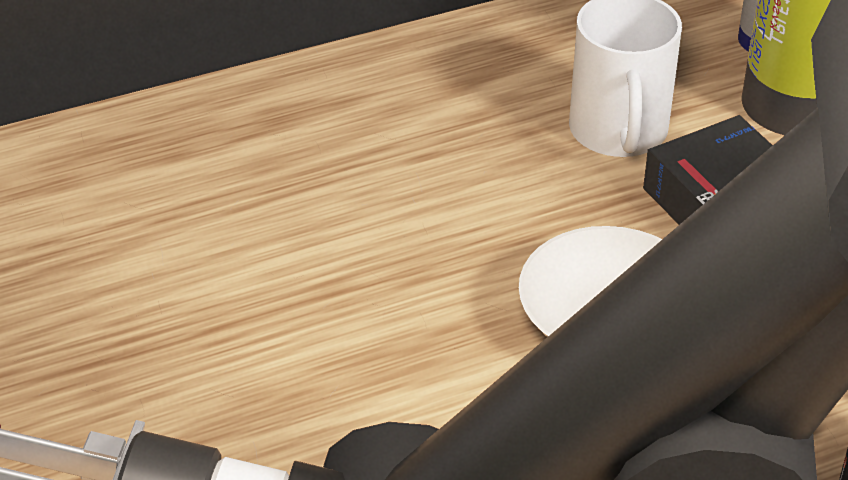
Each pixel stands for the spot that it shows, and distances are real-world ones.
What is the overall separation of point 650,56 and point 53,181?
465 millimetres

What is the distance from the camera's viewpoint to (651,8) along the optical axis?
1.339m

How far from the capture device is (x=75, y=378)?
1.179 meters

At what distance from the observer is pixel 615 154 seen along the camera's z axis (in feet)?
4.429

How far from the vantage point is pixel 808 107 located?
1348 mm

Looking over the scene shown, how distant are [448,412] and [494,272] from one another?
0.139 meters

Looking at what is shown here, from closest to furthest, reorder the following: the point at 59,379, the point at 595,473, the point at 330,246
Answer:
the point at 595,473, the point at 59,379, the point at 330,246

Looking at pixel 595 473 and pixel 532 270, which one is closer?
pixel 595 473

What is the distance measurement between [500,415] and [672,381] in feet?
0.335

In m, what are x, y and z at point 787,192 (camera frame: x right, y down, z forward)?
(0.160, -0.021, 0.760)

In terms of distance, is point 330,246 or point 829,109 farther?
point 330,246

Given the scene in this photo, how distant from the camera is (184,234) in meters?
1.284

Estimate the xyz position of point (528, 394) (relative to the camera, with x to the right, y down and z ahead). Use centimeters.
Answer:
(5.2, 7.7, 86.3)

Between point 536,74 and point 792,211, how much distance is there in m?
0.685

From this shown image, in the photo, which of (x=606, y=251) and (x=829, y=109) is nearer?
(x=829, y=109)

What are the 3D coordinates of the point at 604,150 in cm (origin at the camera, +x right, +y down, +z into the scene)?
(14.1, -7.0, 135.0)

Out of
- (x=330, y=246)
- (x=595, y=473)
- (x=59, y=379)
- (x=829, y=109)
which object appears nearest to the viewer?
(x=829, y=109)

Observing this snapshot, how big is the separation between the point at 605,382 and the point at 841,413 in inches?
15.11

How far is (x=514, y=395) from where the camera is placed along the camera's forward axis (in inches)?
34.34

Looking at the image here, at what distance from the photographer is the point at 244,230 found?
4.225 ft

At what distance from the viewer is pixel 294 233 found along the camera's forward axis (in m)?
1.285

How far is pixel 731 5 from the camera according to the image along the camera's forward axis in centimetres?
150.0

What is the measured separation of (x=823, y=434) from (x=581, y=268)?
0.211 meters
